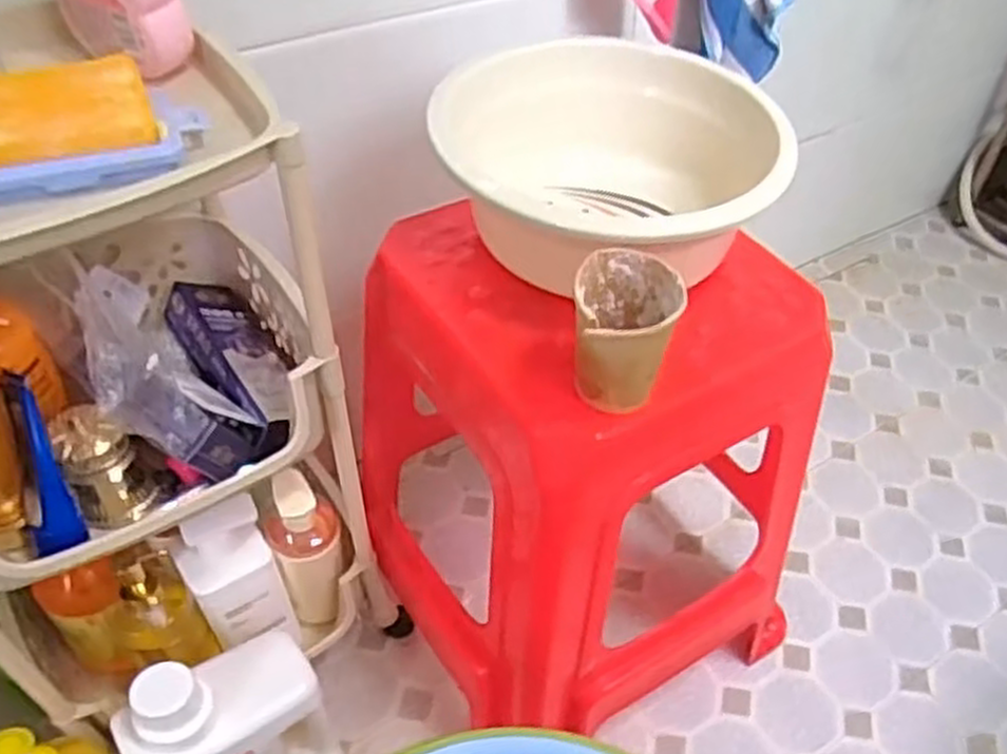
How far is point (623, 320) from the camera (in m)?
0.52
